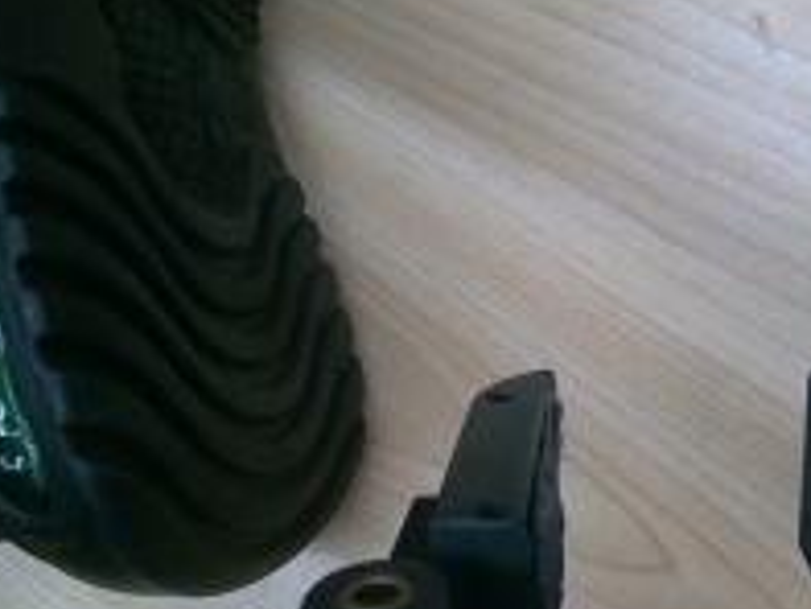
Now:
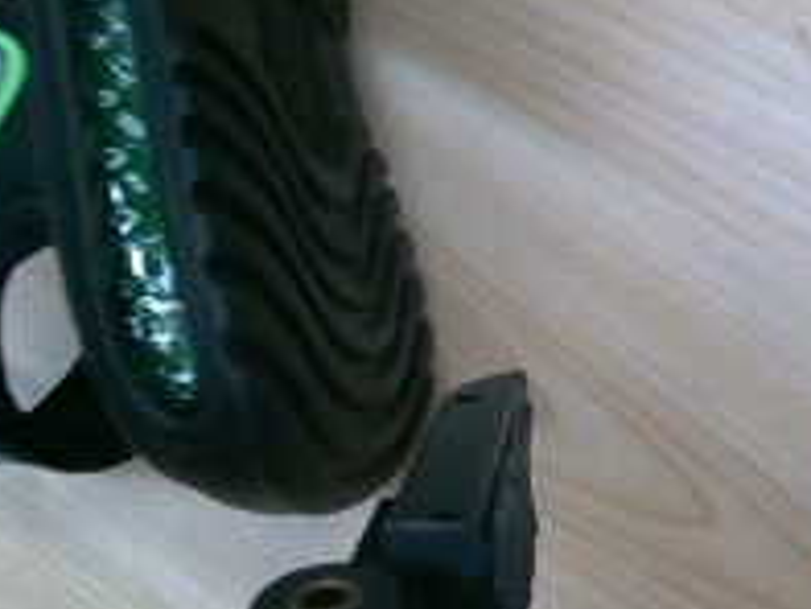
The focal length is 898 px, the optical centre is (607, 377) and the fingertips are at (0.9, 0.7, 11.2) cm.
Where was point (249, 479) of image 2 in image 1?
[119, 569]
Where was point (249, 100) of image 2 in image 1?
[99, 150]
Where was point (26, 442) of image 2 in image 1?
out of view
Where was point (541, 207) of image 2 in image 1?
[477, 229]
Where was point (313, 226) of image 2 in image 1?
[190, 281]
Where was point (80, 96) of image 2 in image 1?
out of view
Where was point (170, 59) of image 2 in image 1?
out of view
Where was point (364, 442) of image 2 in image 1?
[263, 512]
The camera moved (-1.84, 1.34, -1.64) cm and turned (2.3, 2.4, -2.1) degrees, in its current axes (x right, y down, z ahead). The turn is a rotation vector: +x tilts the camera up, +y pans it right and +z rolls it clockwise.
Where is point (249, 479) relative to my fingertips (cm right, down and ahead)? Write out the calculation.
Same point in image 1: (119, 569)
Lens distortion: small
Without the rotation = (119, 569) rotated by (-2.3, -2.4, 2.1) degrees = (57, 593)
Shift in x = 57 - 249 = -192 px
Pixels from centre = 57 - 607 = -550 px
Depth = (focal length * move right - pixels from centre * move ahead) / shift = (898 * (-1.84) - (-550) * (-1.64)) / (-192) = (-1652.32 - 902) / (-192) = -2554.32 / (-192) = 13.3 cm
Right of the camera = (x - centre x) * depth / focal length = (249 - 607) * 13.3 / 898 = -5.3 cm
Down from the camera = (y - centre y) * depth / focal length = (479 - 377) * 13.3 / 898 = 1.5 cm
Offset = (right, down, depth) - fingertips = (-5.3, 1.5, 13.3) - (0.9, 0.7, 11.2) = (-6.2, 0.8, 2.1) cm
Between the fingers? no
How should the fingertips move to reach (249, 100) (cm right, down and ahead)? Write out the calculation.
Same point in image 1: (99, 150)
Lens distortion: small
Without the rotation = (99, 150) rotated by (-2.3, -2.4, 2.1) degrees = (62, 164)
Shift in x = 62 - 249 = -187 px
Pixels from centre = 62 - 607 = -545 px
Depth = (focal length * move right - pixels from centre * move ahead) / shift = (898 * (-1.84) - (-545) * (-1.64)) / (-187) = (-1652.32 - 893.8) / (-187) = -2546.12 / (-187) = 13.6 cm
Right of the camera = (x - centre x) * depth / focal length = (249 - 607) * 13.6 / 898 = -5.4 cm
Down from the camera = (y - centre y) * depth / focal length = (100 - 377) * 13.6 / 898 = -4.2 cm
Offset = (right, down, depth) - fingertips = (-5.4, -4.2, 13.6) - (0.9, 0.7, 11.2) = (-6.3, -4.9, 2.4) cm
Between the fingers? no
